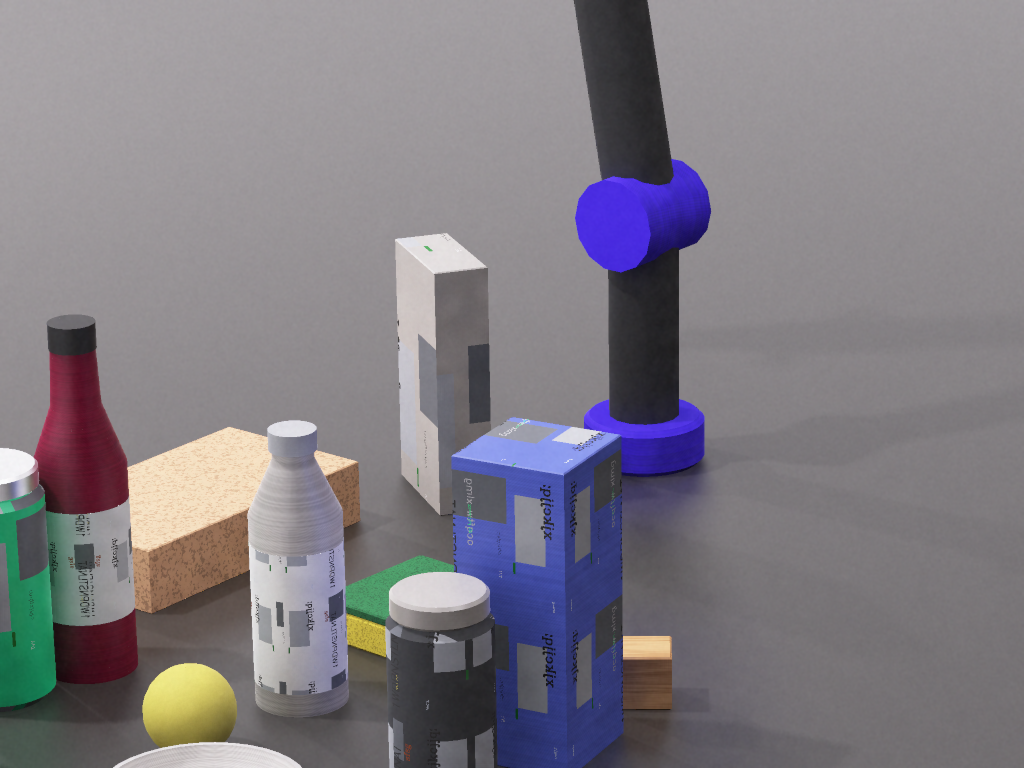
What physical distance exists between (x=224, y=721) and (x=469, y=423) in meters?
0.442

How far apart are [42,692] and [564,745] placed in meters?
0.345

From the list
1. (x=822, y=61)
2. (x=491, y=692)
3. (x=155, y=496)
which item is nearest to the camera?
(x=491, y=692)

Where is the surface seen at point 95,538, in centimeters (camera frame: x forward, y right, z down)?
(223.7, -26.0, 9.6)

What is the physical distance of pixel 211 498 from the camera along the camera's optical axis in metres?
2.448

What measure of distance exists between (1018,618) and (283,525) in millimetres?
504

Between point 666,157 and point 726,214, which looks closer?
point 666,157

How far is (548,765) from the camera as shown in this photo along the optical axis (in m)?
2.124

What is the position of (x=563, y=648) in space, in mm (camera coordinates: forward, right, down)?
(2094, 30, 154)

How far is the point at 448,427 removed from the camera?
2.516 meters

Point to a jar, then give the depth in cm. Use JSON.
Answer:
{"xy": [441, 673], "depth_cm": 204.0}

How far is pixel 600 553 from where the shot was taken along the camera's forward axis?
211.7 centimetres

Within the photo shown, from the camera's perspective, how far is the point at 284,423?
86.31 inches

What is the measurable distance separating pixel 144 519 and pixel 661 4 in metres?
1.754

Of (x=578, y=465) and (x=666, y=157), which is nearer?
(x=578, y=465)

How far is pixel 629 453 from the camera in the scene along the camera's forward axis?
8.517ft

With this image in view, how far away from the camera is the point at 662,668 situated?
2.205 m

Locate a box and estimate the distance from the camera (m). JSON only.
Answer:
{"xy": [440, 359], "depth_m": 2.498}

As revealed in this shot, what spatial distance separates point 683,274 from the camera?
120.85 inches
